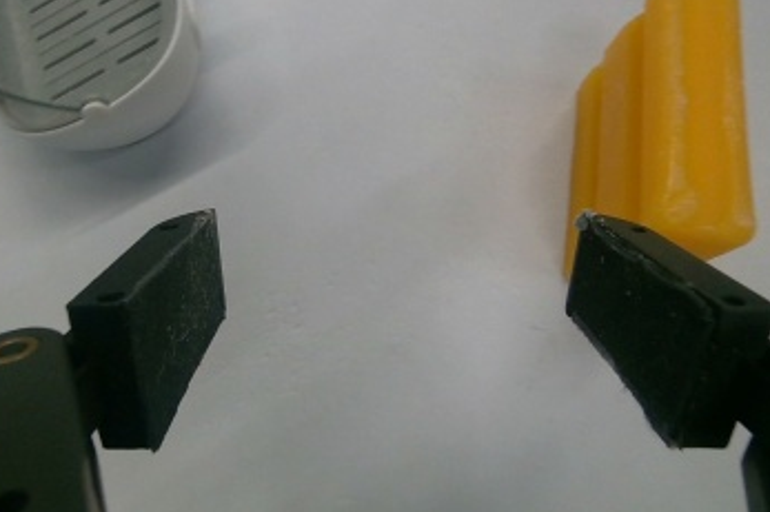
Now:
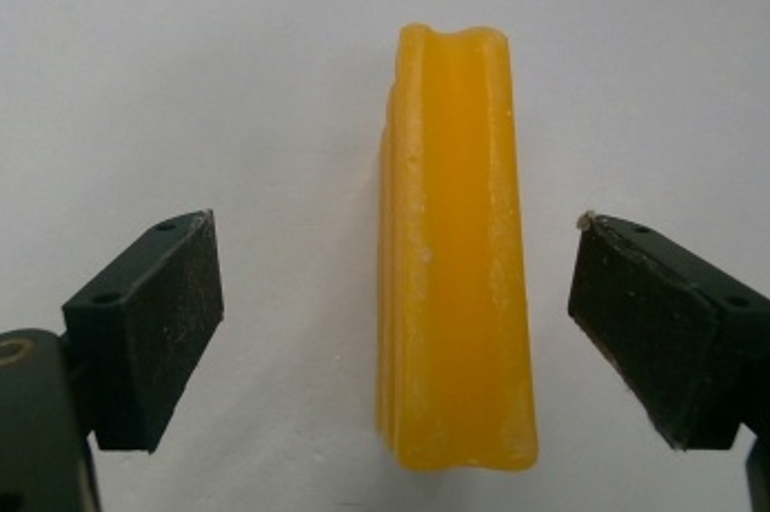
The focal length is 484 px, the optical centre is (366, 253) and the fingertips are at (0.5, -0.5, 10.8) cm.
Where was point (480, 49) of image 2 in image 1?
out of view
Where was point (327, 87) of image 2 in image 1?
[543, 39]
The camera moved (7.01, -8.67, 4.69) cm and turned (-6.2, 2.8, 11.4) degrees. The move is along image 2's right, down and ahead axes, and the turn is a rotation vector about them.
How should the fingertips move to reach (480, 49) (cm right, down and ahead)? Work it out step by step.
Same point in image 1: out of view, so can't triangulate
Depth by eye: about 12.5 cm
Right of the camera = (x - centre x) * depth / focal length = (480 - 366) * 12.5 / 484 = 2.9 cm
Down from the camera = (y - centre y) * depth / focal length = (49 - 253) * 12.5 / 484 = -5.3 cm
Offset = (right, down, depth) - fingertips = (2.9, -5.3, 12.5) - (0.5, -0.5, 10.8) = (2.4, -4.8, 1.7) cm
Is that point where the fingertips would close? no
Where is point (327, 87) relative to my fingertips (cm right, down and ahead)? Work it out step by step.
Same point in image 1: (543, 39)
Lens distortion: small
With the camera's turn undone = (543, 39) rotated by (6.2, -2.8, -11.4) degrees = (474, -54)
Disparity in x = 474 - 327 = 147 px
Pixels from centre = 474 - 366 = 108 px
Depth = (focal length * move right - pixels from centre * move ahead) / disparity = (484 * 7.01 - 108 * 4.69) / 147 = (3392.84 - 506.52) / 147 = 2886.32 / 147 = 19.6 cm
Right of the camera = (x - centre x) * depth / focal length = (327 - 366) * 19.6 / 484 = -1.6 cm
Down from the camera = (y - centre y) * depth / focal length = (87 - 253) * 19.6 / 484 = -6.7 cm
Offset = (right, down, depth) - fingertips = (-1.6, -6.7, 19.6) - (0.5, -0.5, 10.8) = (-2.1, -6.2, 8.8) cm
Is that point where the fingertips would close? no
